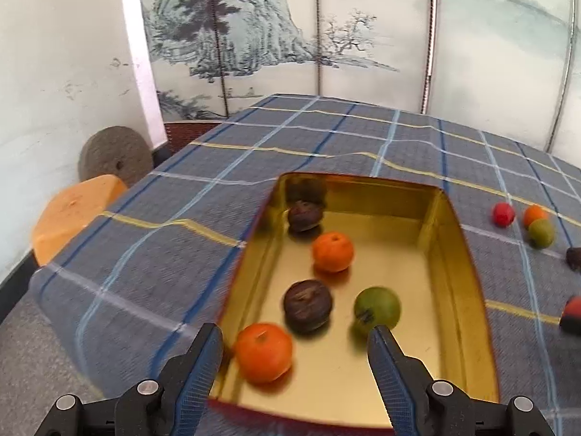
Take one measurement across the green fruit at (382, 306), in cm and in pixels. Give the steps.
Actual span ~ 3.6 cm
Endpoints: (353, 317), (400, 301)
Span in the image = sqrt((400 - 353)**2 + (317 - 301)**2) = 50 px
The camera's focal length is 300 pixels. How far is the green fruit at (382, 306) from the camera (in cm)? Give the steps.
Distance = focal length * actual span / span in the image = 300 * 3.6 / 50 = 21.6 cm
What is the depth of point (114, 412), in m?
0.064
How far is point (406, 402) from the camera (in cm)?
7.2
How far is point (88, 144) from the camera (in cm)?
117.6
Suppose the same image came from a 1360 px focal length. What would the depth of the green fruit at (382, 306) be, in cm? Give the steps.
Distance = focal length * actual span / span in the image = 1360 * 3.6 / 50 = 97.9 cm
